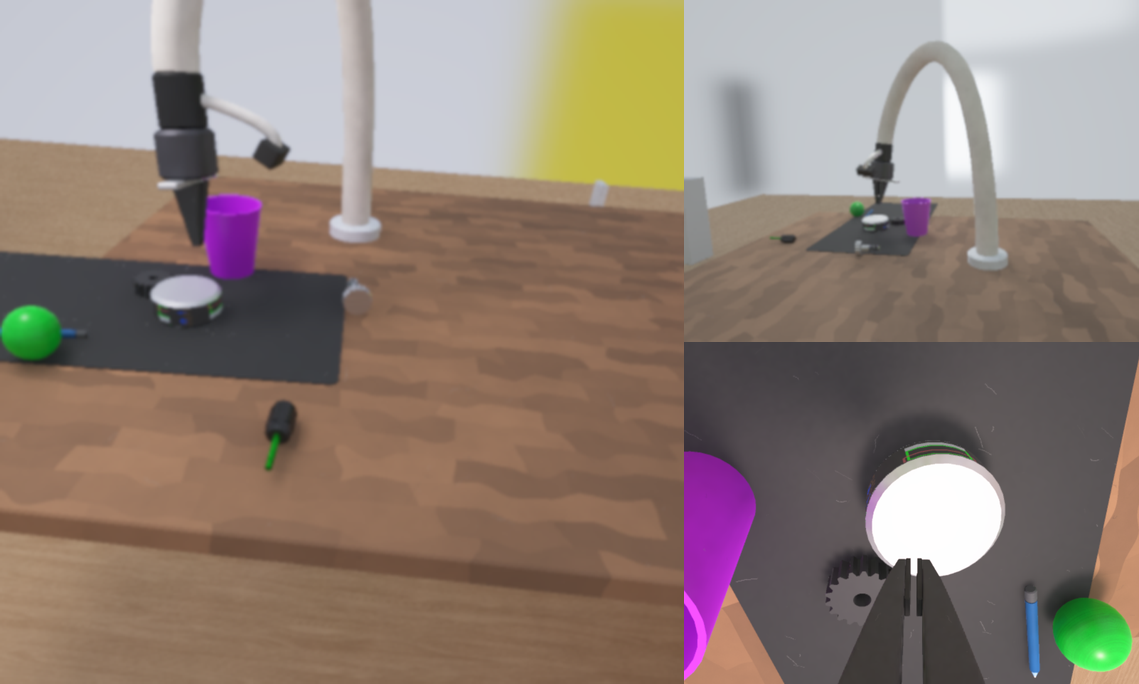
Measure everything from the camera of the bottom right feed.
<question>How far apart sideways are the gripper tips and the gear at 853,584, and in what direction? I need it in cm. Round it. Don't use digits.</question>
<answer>Left four centimetres</answer>
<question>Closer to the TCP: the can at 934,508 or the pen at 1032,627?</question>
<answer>The can</answer>
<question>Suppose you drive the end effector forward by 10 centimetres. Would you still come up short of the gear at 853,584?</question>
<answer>No</answer>
